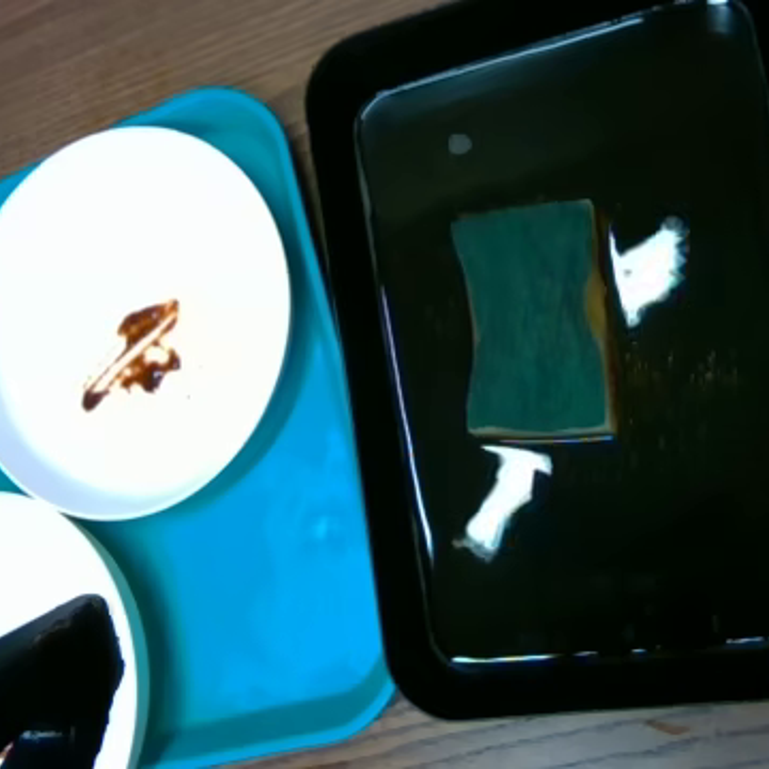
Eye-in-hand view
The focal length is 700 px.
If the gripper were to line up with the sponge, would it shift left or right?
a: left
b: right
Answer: b
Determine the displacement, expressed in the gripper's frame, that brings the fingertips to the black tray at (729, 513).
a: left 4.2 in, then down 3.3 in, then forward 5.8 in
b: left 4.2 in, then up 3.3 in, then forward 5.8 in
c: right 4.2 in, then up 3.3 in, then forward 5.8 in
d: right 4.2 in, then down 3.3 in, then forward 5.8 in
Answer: d
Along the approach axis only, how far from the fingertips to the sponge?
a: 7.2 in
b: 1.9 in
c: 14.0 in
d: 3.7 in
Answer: a
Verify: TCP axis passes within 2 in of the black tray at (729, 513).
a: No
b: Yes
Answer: a
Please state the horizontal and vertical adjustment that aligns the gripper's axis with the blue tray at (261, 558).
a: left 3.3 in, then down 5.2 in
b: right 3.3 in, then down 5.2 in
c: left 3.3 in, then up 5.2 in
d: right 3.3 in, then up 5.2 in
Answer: a
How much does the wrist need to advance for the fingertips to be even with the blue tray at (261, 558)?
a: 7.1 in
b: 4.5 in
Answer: a
